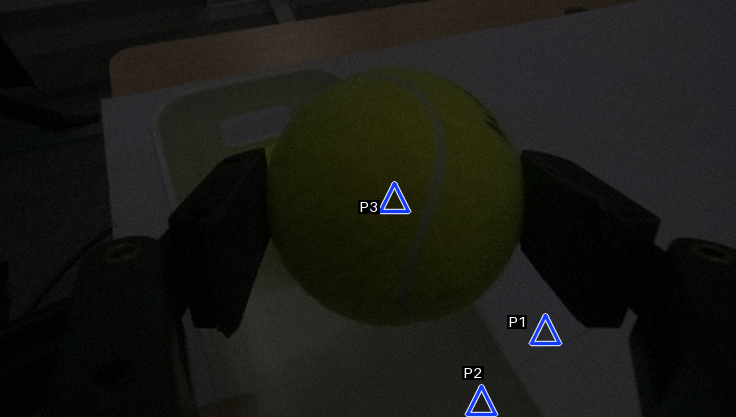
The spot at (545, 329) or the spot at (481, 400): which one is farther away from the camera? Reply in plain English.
Of the spot at (545, 329) and the spot at (481, 400), the one sitting further away is the spot at (545, 329).

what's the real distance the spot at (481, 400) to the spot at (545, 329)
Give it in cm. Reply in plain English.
The distance of the spot at (481, 400) from the spot at (545, 329) is about 11.5 cm.

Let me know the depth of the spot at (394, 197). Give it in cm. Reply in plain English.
From the lens, the spot at (394, 197) is about 6.6 cm away.

